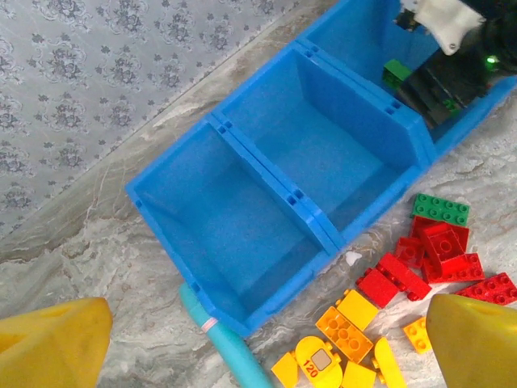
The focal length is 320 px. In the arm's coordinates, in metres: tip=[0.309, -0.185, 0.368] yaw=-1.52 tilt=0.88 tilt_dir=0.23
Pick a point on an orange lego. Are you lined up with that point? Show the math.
Orange lego: pixel (345, 335)
Spot straight below the gripper: (326, 328)
Offset right in the picture ≈ 0.022 m
Offset up in the picture ≈ -0.008 m
Picture right, in the arm's axes = (cos(yaw), sin(yaw)) = (cos(-1.52), sin(-1.52)) = (0.051, -0.999)
Picture up, in the arm's axes = (-sin(yaw), cos(yaw)) = (0.999, 0.051)
Move = offset right * picture right + offset up * picture up = 0.022 * (0.051, -0.999) + (-0.008) * (0.999, 0.051) = (-0.007, -0.022) m
New position = tip + move = (0.309, -0.185) + (-0.007, -0.022) = (0.302, -0.207) m
Length of the move = sqrt((-0.007)^2 + (-0.022)^2) = 0.023 m
Lined up (within 0.02 m)? 0.023 >= 0.02, so no
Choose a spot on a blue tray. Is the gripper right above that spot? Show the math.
Blue tray: pixel (302, 158)
Spot straight below the gripper: (326, 328)
Offset right in the picture ≈ -0.017 m
Offset up in the picture ≈ 0.242 m
Picture right, in the arm's axes = (cos(yaw), sin(yaw)) = (cos(-1.52), sin(-1.52)) = (0.051, -0.999)
Picture up, in the arm's axes = (-sin(yaw), cos(yaw)) = (0.999, 0.051)
Move = offset right * picture right + offset up * picture up = -0.017 * (0.051, -0.999) + 0.242 * (0.999, 0.051) = (0.241, 0.029) m
New position = tip + move = (0.309, -0.185) + (0.241, 0.029) = (0.550, -0.156) m
Length of the move = sqrt(0.241^2 + 0.029^2) = 0.243 m
Lined up (within 0.02 m)? 0.243 >= 0.02, so no
